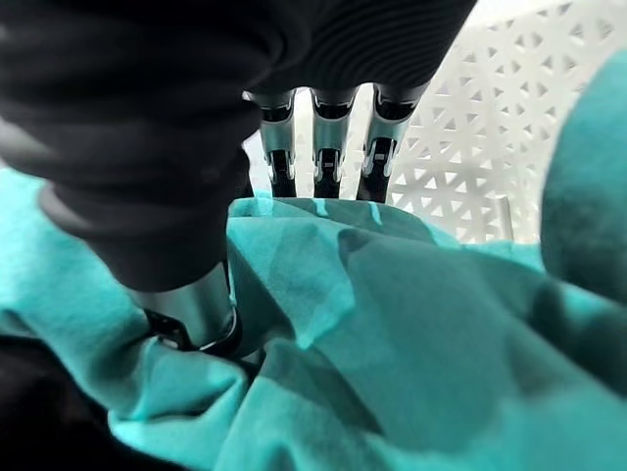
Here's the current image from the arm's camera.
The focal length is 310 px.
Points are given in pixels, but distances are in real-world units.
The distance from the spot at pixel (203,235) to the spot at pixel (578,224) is 13.1 centimetres.
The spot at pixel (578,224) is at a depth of 11.2 centimetres.
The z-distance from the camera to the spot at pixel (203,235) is 6.6 centimetres.
